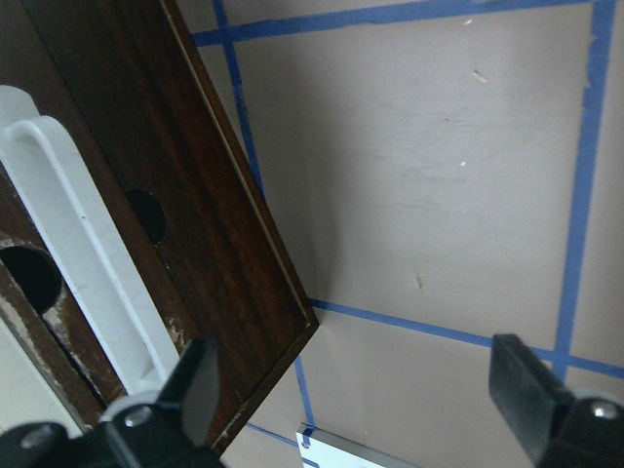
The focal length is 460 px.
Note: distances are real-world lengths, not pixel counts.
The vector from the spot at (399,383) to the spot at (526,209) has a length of 21 cm.
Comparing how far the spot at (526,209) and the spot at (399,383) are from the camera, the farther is the spot at (399,383).
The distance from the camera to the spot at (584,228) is 27 cm.
